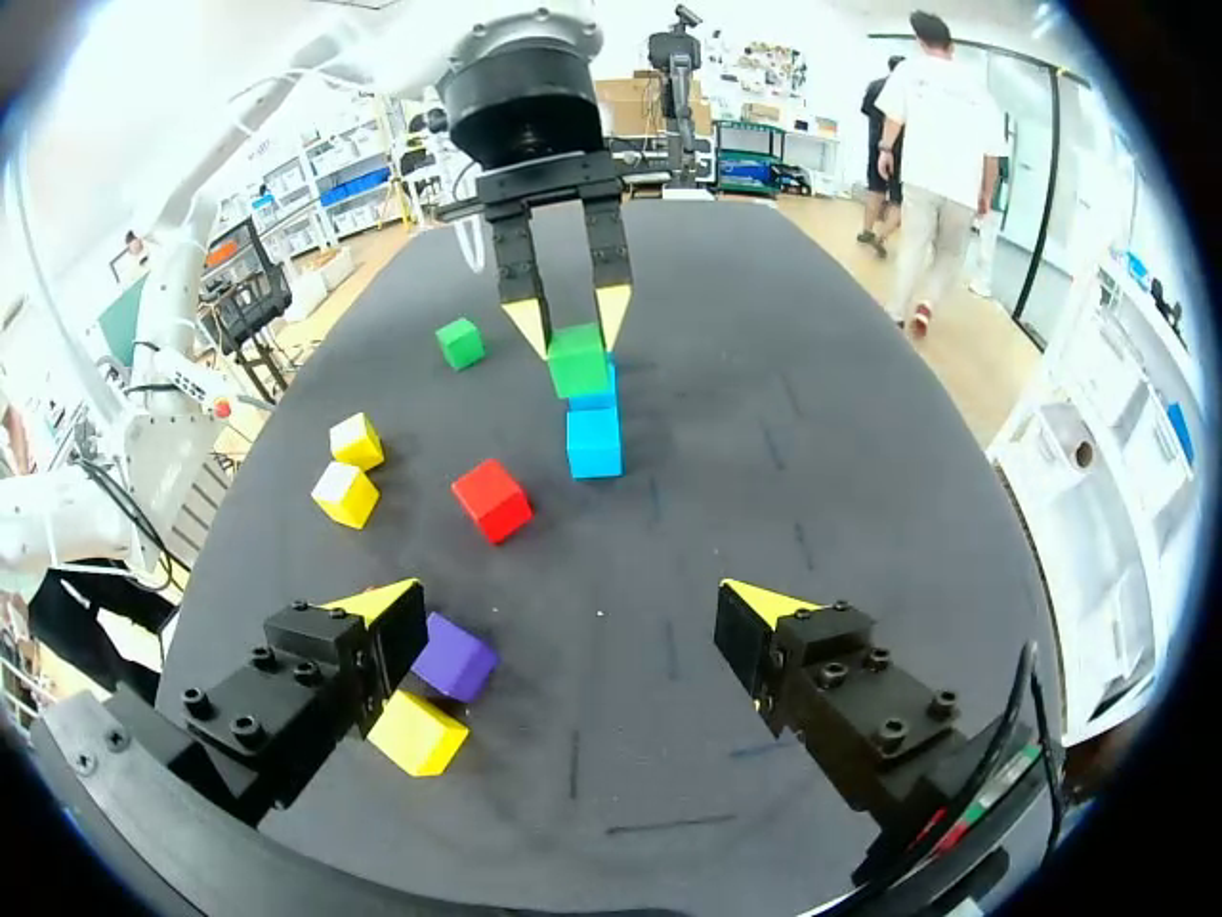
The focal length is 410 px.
Input: Suppose a coordinate system puts the bright green cube at pixel (575, 354) at a higher x than the end yellow cube at pixel (354, 438). Toward which image side, right or left, does x increase?
Output: right
Input: Putting the bright green cube at pixel (575, 354) and the end yellow cube at pixel (354, 438) in a lunchbox without changing their sideways order in the image, on which side does the bright green cube at pixel (575, 354) end up: left or right?
Output: right
Input: When rendering a z-buffer whose values increase with distance from the camera, which has the smaller value, the purple cube at pixel (455, 663) or the end yellow cube at pixel (354, 438)?
Output: the purple cube
